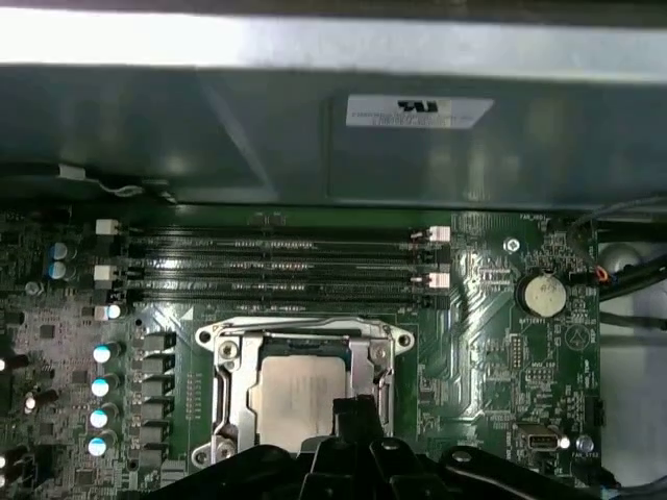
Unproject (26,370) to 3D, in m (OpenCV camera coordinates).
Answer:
(-0.143, 0.054, 0.192)

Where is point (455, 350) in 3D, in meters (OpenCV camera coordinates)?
(0.059, 0.046, 0.197)

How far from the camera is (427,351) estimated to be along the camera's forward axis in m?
0.197

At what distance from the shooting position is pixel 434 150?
0.385 ft

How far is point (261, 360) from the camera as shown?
7.47 inches

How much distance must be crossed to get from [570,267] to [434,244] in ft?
0.242

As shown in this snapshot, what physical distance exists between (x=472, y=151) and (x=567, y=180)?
53 millimetres

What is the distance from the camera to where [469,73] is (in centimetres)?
7.4

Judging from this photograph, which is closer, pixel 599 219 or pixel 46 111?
pixel 46 111

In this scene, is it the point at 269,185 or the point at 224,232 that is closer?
the point at 269,185

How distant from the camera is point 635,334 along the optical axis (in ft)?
0.703

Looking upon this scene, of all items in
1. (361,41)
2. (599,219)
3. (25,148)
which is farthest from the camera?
(599,219)

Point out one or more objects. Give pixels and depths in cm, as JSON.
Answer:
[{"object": "cpu cover", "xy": [360, 359], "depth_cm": 18.9}, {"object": "green motherboard", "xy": [490, 344], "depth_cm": 19.8}, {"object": "round silver coin battery", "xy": [544, 294], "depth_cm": 19.4}]

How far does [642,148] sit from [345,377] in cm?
13.9

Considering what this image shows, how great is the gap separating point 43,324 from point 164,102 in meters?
0.156

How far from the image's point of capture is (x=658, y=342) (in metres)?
0.214

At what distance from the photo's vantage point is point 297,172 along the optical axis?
14.5 cm

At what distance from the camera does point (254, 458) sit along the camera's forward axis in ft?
0.347
